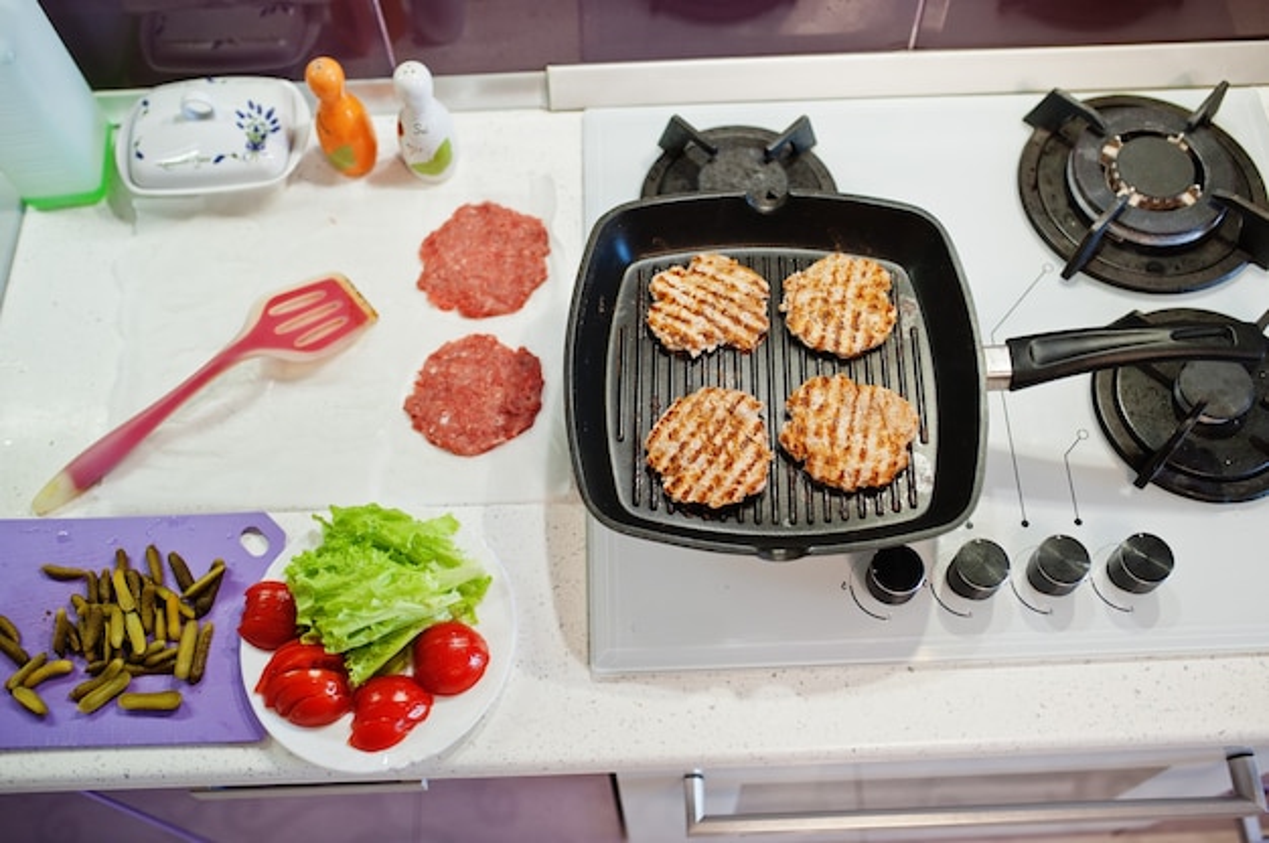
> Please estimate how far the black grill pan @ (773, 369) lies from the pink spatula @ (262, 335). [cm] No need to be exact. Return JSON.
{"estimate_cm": 37}
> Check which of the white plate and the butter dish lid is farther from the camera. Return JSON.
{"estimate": "butter dish lid"}
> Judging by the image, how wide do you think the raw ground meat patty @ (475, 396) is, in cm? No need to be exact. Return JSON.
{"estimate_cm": 10}
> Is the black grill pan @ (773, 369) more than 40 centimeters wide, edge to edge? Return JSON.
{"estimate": false}
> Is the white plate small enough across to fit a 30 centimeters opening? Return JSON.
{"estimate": true}
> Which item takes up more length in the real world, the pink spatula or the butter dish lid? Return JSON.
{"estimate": "pink spatula"}
